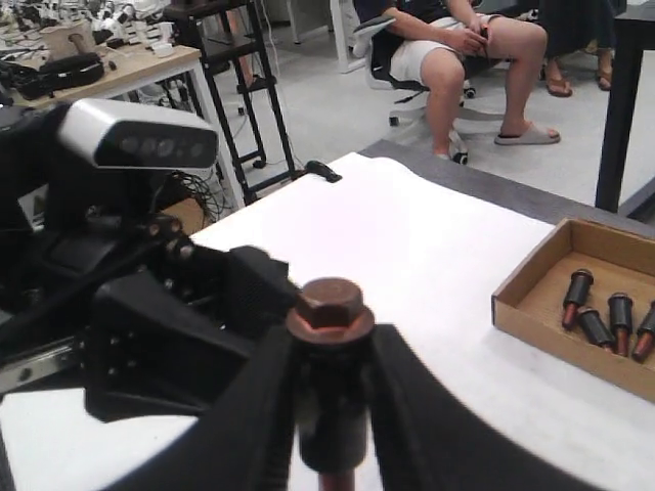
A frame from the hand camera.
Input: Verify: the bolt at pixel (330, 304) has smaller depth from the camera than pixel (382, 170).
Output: yes
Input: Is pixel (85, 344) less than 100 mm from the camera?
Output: no
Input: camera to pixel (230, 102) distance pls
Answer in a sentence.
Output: Measured from the camera, pixel (230, 102) is 338.8 cm away.
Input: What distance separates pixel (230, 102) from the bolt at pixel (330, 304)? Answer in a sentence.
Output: The actual distance between pixel (230, 102) and the bolt at pixel (330, 304) is close to 344.7 cm.
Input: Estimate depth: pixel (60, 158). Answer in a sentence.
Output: The distance from the camera to pixel (60, 158) is 21.5 cm.
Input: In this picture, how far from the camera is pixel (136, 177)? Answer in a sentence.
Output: Looking through the camera, pixel (136, 177) is about 23.1 cm away.
